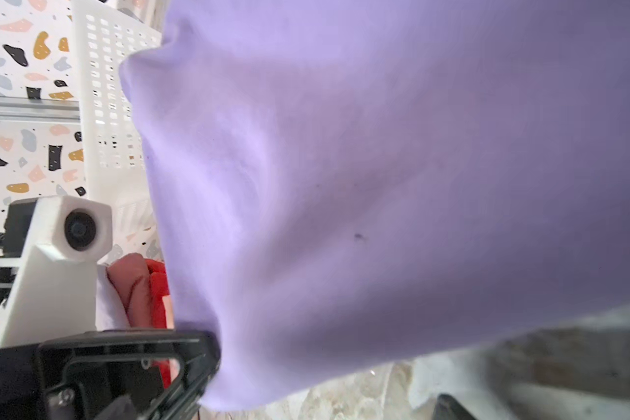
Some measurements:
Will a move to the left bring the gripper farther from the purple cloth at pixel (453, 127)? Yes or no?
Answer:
Yes.
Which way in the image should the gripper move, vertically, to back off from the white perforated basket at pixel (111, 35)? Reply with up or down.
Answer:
Down.
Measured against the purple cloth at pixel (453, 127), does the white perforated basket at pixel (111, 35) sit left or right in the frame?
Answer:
Left.
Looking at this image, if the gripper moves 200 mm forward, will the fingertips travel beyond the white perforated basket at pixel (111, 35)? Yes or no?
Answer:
No.
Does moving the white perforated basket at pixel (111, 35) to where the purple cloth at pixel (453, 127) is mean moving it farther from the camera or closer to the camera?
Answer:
Closer.
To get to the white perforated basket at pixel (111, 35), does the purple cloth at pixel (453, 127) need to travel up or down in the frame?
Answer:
Up.
